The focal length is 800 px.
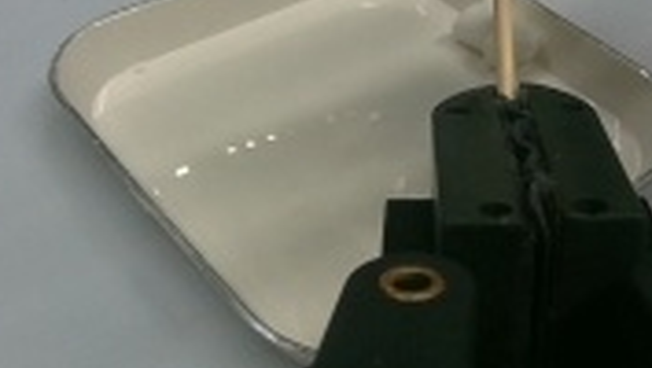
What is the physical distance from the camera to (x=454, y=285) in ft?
0.238

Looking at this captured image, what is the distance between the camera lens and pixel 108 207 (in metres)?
0.230

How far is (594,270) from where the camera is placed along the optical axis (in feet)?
0.252

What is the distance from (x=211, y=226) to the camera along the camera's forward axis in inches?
8.80

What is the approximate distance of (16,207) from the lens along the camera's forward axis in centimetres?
23.0

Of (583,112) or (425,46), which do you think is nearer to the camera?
(583,112)

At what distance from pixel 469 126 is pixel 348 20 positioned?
200 millimetres

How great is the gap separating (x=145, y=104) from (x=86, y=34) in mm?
27

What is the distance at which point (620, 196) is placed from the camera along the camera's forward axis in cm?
7.9

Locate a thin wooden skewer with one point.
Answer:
[499,20]

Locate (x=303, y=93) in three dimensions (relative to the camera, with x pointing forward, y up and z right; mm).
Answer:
(262, 29, -6)

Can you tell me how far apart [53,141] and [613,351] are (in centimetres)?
20.4

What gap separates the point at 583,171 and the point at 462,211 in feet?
0.051

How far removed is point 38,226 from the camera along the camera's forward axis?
0.226 meters

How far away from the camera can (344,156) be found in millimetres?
243

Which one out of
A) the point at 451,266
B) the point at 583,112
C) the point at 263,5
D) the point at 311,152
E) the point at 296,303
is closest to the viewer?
the point at 451,266

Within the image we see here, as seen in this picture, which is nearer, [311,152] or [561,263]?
[561,263]

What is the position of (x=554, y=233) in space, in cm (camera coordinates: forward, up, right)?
(7.8, -0.5, 2.3)
